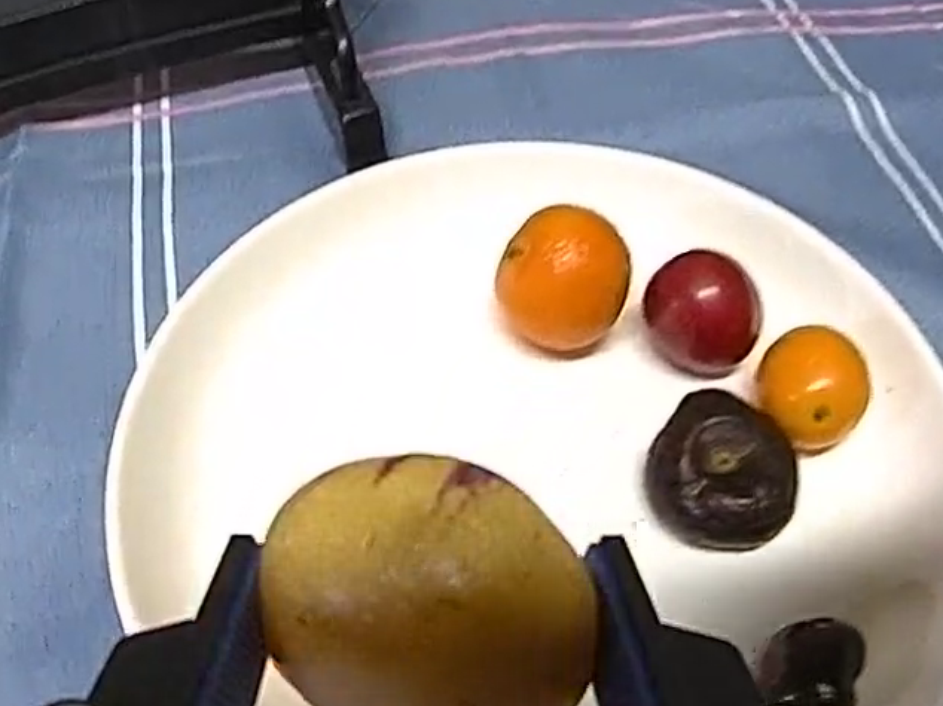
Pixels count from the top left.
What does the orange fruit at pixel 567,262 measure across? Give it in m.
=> 0.041 m
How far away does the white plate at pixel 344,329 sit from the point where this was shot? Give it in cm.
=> That's 29.9 cm.
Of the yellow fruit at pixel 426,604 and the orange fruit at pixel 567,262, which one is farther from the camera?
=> The orange fruit, by depth.
